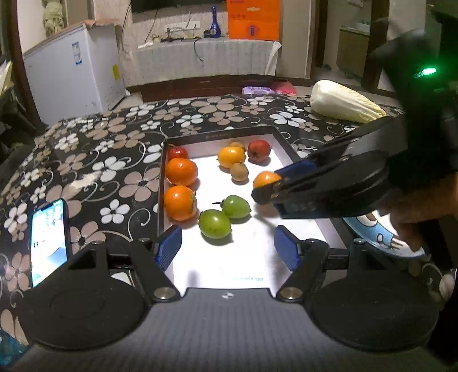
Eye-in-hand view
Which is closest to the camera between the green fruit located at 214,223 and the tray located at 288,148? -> The green fruit
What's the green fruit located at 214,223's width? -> 1.3 inches
